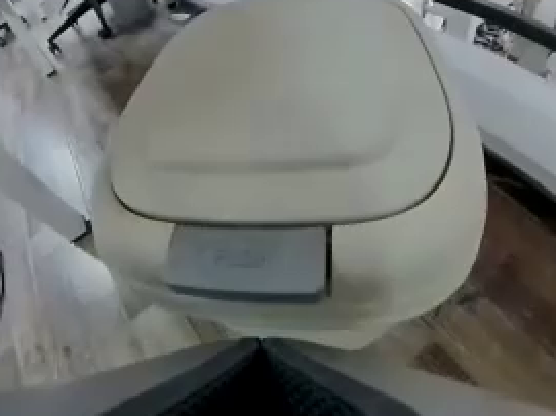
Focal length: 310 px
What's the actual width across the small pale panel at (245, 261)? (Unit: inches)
1.1 inches

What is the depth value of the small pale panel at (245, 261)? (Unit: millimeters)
116 millimeters

